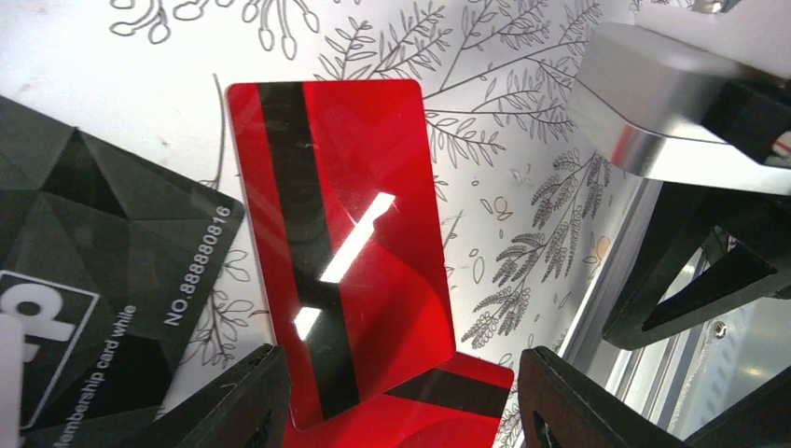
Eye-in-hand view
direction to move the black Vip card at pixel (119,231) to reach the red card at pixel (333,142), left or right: right
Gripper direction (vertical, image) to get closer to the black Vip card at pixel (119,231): up.
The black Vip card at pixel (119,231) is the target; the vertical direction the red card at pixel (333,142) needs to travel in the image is down.
